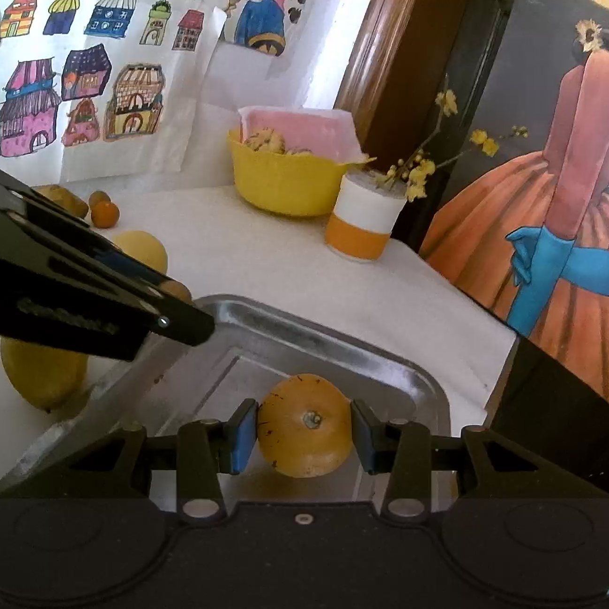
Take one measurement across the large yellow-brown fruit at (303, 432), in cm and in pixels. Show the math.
Real size ≈ 4.3 cm
Endpoints: (301, 374), (306, 477)
Size in the image = √((306 − 301)² + (477 − 374)²) = 103 px
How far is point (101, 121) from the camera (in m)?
0.314
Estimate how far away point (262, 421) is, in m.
0.138
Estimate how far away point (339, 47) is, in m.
0.467
